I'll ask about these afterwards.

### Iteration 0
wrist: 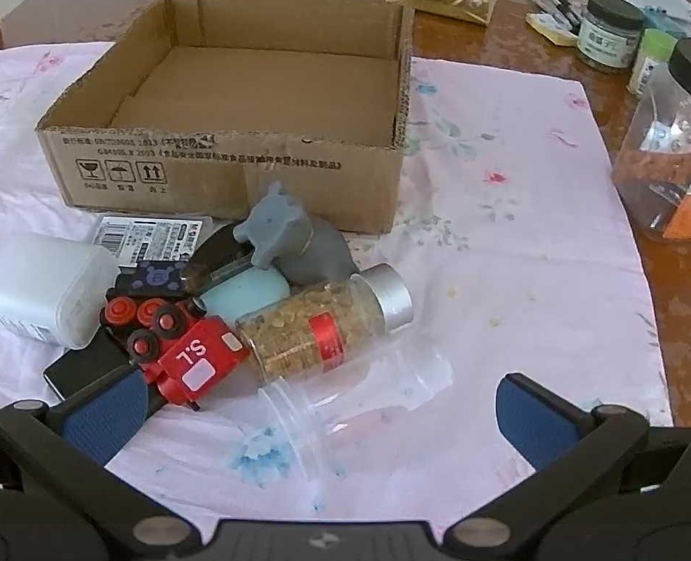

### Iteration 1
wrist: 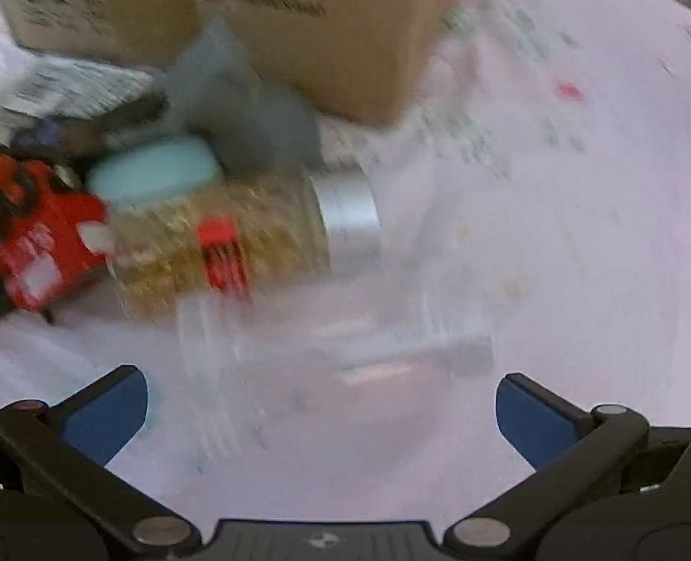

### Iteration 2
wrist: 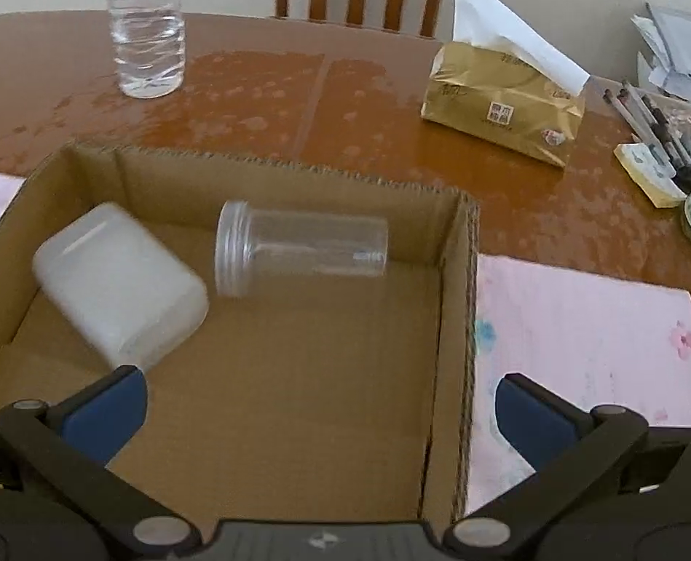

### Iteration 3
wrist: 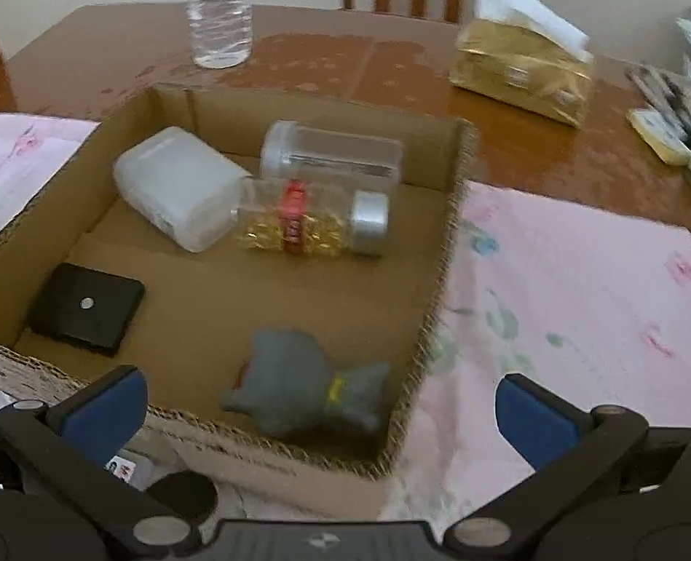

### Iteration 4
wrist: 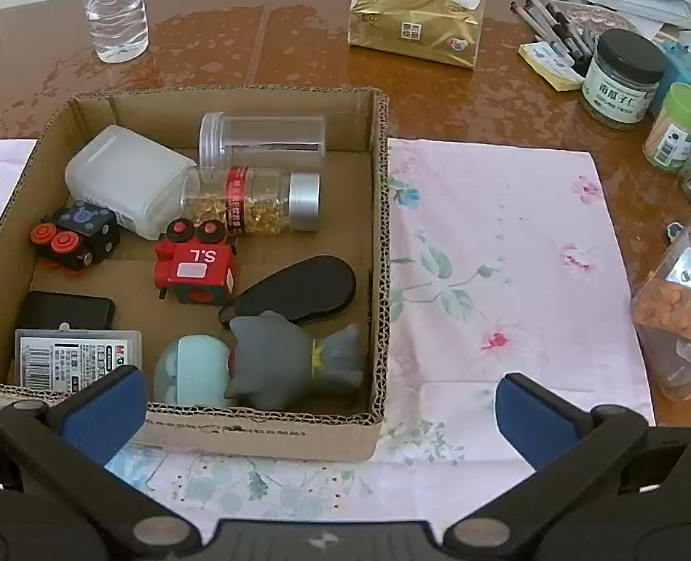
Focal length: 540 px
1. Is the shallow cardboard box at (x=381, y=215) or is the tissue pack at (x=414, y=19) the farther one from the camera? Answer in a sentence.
Comparing how far the shallow cardboard box at (x=381, y=215) and the tissue pack at (x=414, y=19) are from the camera, the farther is the tissue pack.
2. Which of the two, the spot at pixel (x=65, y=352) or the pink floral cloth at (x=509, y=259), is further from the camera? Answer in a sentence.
In this photo, of the spot at pixel (x=65, y=352) and the pink floral cloth at (x=509, y=259), the more distant one is the pink floral cloth at (x=509, y=259).
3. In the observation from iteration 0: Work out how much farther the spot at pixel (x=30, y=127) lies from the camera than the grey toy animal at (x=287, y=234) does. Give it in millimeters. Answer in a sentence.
Taking the grey toy animal at (x=287, y=234) as the reference, the spot at pixel (x=30, y=127) is farther away by 145 millimeters.
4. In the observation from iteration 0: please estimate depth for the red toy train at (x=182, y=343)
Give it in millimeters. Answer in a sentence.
The camera depth at the red toy train at (x=182, y=343) is 270 millimeters.
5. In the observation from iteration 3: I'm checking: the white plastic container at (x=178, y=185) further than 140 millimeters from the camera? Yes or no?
yes
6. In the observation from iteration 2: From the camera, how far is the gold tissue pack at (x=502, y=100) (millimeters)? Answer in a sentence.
The camera sees the gold tissue pack at (x=502, y=100) at a depth of 402 millimeters.
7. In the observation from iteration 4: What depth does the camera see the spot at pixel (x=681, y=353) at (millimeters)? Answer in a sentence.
Relative to the camera, the spot at pixel (x=681, y=353) sits at a depth of 311 millimeters.
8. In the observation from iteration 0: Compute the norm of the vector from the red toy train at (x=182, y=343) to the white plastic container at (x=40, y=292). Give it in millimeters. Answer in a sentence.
A string stretched from the red toy train at (x=182, y=343) to the white plastic container at (x=40, y=292) would measure 92 millimeters.
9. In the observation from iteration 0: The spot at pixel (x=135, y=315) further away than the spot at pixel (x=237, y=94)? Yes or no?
no
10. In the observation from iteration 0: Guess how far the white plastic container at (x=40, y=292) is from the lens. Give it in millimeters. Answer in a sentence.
The z-distance from the camera to the white plastic container at (x=40, y=292) is 273 millimeters.
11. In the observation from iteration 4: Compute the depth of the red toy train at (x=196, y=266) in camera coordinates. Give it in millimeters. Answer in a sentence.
The range from the camera to the red toy train at (x=196, y=266) is 321 millimeters.
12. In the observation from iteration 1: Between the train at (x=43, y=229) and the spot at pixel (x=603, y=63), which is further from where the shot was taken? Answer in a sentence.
Of the spot at pixel (x=603, y=63) and the train at (x=43, y=229), the one with the larger depth is the spot at pixel (x=603, y=63).
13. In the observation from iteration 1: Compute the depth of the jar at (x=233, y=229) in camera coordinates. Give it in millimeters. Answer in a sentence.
The distance from the camera to the jar at (x=233, y=229) is 171 millimeters.
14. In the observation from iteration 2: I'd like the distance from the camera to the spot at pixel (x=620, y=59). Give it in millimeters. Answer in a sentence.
Judging by eye, the spot at pixel (x=620, y=59) is 1130 millimeters from the camera.
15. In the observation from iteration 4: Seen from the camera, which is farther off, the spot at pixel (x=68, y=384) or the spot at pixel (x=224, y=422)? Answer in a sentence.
Between the spot at pixel (x=68, y=384) and the spot at pixel (x=224, y=422), the one lying at greater depth is the spot at pixel (x=68, y=384).
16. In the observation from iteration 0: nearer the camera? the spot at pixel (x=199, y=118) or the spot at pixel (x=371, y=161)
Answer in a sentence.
Between the spot at pixel (x=199, y=118) and the spot at pixel (x=371, y=161), the one more in the foreground is the spot at pixel (x=371, y=161).
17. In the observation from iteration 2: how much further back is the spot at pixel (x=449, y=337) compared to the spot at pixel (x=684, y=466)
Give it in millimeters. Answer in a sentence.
The front-to-back separation from the spot at pixel (x=684, y=466) back to the spot at pixel (x=449, y=337) is 210 millimeters.
